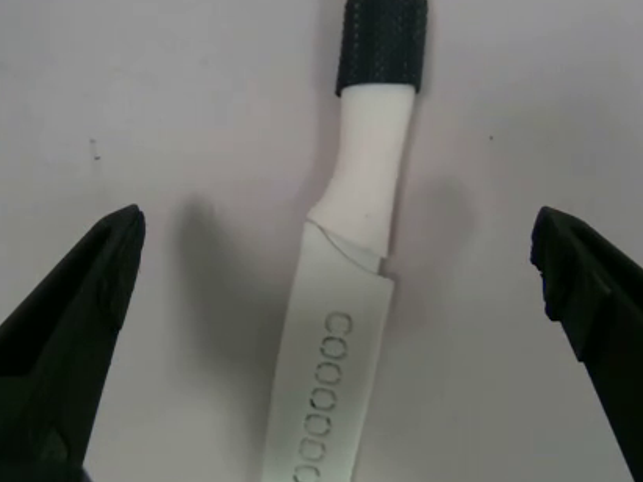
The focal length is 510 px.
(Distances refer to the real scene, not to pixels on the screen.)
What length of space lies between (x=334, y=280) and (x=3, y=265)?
0.297 feet

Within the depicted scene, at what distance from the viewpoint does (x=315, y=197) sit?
14.0 centimetres

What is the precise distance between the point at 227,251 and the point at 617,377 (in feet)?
0.308

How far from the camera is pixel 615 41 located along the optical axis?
0.143 m

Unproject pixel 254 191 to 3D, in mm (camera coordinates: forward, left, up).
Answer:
(139, 18, 14)

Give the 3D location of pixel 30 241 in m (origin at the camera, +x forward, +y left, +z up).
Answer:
(0.137, 0.080, 0.000)

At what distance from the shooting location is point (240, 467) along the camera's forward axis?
14.1 centimetres

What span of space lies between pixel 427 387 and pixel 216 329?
0.060 meters

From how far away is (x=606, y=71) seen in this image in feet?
0.469

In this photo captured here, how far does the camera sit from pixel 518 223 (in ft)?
0.468

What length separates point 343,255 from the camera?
0.438 ft

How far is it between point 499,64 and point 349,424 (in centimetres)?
10.7

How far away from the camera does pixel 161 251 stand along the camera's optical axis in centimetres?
13.9

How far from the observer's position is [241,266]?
14.0cm

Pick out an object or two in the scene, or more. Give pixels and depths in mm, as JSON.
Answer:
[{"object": "knife", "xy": [346, 343], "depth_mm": 137}]
